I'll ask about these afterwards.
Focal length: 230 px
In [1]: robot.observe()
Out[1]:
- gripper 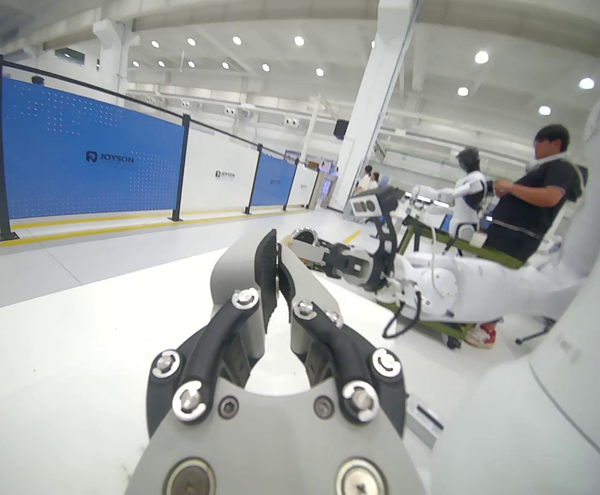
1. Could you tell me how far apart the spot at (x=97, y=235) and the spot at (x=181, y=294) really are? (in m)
around 1.83 m
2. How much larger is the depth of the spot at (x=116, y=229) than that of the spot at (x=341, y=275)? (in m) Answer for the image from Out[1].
around 1.64 m
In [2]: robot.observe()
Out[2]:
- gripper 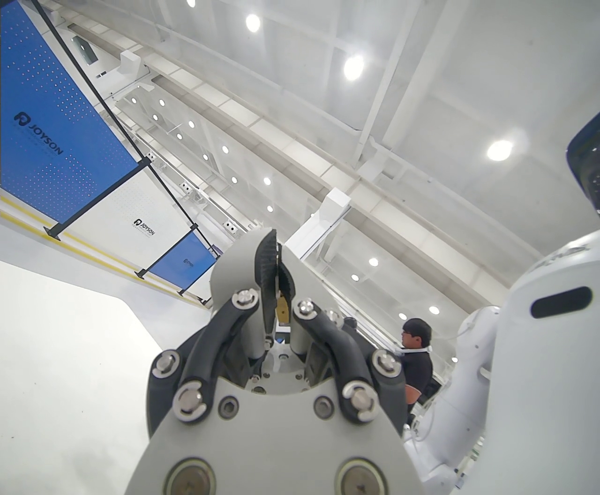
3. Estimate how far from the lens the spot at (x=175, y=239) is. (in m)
around 3.37 m
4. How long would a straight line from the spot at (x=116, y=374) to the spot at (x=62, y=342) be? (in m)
around 0.11 m
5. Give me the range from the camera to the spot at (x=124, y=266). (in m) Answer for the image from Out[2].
around 2.93 m
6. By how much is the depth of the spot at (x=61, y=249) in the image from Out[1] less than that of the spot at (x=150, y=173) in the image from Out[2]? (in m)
0.90 m
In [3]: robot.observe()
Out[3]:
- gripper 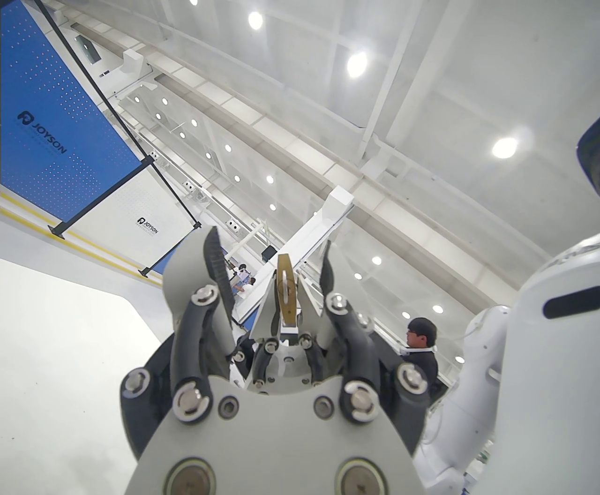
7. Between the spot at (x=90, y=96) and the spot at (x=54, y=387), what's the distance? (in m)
around 2.17 m
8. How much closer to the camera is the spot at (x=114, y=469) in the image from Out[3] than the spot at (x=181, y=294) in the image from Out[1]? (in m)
0.25 m
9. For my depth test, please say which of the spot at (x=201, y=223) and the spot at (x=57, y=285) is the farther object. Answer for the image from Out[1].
the spot at (x=201, y=223)
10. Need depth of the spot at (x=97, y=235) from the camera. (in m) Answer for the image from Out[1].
around 1.77 m
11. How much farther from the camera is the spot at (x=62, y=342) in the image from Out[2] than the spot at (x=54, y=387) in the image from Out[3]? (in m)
0.08 m
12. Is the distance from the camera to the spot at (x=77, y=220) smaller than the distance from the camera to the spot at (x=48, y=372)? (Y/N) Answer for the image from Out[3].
N
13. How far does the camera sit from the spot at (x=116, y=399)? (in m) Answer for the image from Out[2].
around 0.35 m
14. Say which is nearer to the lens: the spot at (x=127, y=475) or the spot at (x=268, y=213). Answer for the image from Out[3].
the spot at (x=127, y=475)
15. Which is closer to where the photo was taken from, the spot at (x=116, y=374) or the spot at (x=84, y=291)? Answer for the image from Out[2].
the spot at (x=116, y=374)
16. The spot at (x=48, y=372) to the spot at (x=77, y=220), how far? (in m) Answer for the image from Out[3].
around 2.49 m
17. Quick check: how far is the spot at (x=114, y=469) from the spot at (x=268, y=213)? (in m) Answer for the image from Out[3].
around 8.54 m
